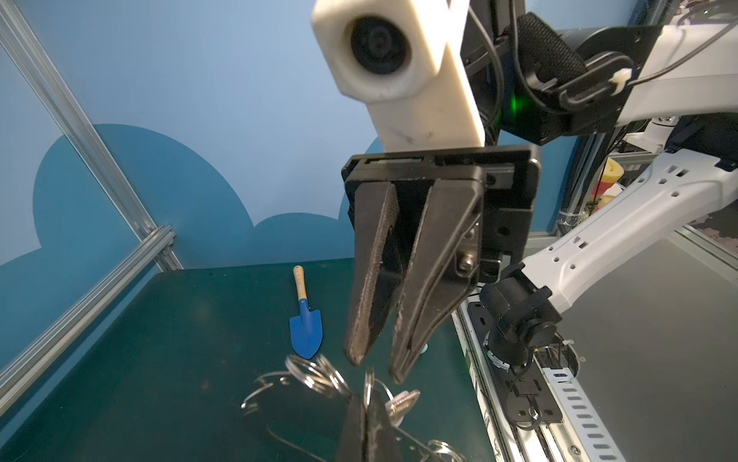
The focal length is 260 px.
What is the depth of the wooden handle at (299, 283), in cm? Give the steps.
Real size ~ 7.7 cm
Edge pixels: (297, 265), (301, 299)
Size in pixels = sqrt((301 - 297)**2 + (299 - 265)**2) = 34 px
Depth = focal length * real size / size in pixels = 260 * 7.7 / 34 = 58.9 cm
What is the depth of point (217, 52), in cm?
44.2
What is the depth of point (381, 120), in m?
0.121
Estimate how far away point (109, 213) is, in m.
0.551
